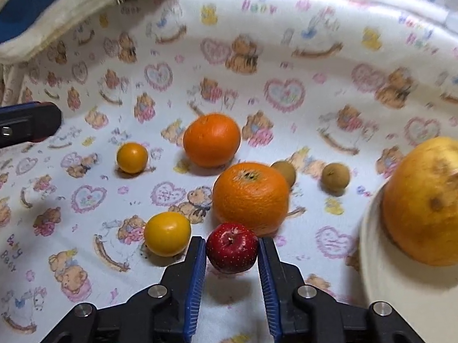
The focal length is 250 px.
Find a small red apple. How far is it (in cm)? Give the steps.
Position in the image: (232, 245)
Endpoints: (229, 273), (234, 223)
Span in pixels = sqrt((234 - 229)**2 + (273 - 223)**2) = 50 px
Actual span ~ 2.4 cm
Depth = focal length * actual span / span in pixels = 250 * 2.4 / 50 = 12.0 cm
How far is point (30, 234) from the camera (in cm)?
16.0
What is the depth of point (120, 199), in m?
0.19
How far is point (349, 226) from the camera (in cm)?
17.0
